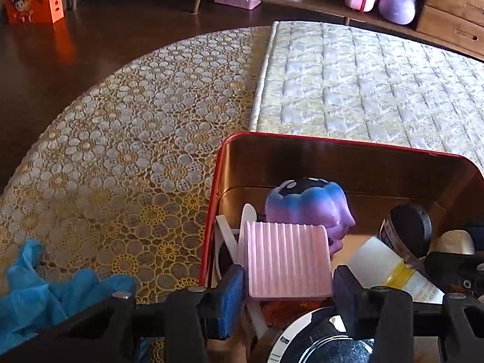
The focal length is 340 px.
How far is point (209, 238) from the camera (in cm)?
15.6
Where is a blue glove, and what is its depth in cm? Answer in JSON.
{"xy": [23, 297], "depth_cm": 14.1}
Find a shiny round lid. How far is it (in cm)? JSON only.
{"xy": [325, 343], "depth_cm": 14.3}
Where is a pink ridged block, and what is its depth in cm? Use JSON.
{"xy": [288, 258], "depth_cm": 16.0}
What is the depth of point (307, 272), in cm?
15.8
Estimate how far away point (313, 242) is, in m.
0.17
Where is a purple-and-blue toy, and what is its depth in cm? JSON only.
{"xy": [307, 202], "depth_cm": 19.0}
